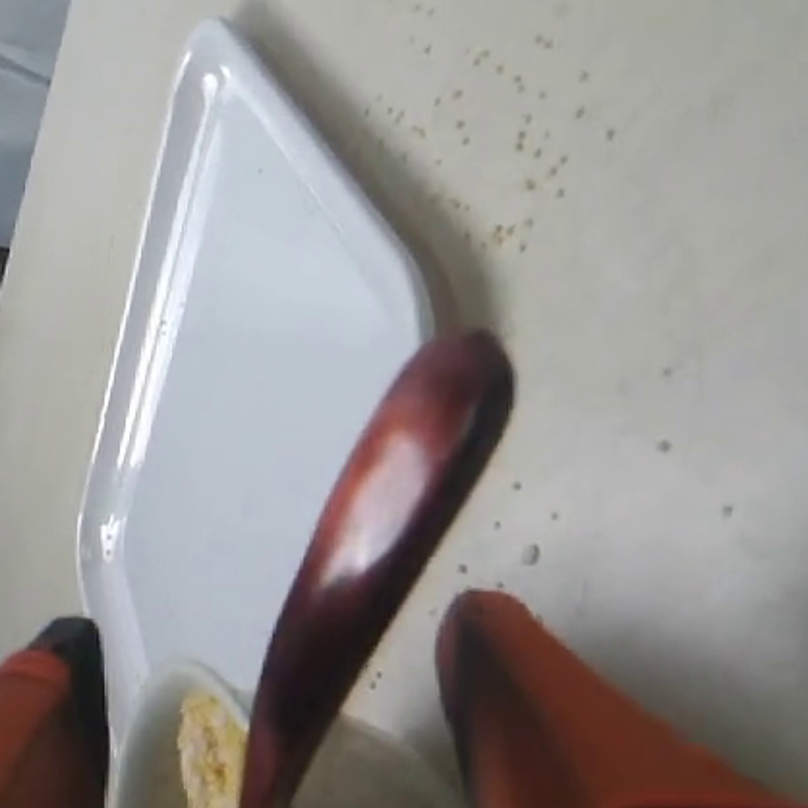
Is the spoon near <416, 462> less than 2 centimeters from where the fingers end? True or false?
False.
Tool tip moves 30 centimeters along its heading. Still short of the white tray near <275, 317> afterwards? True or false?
False.
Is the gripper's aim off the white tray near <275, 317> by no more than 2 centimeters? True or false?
True.
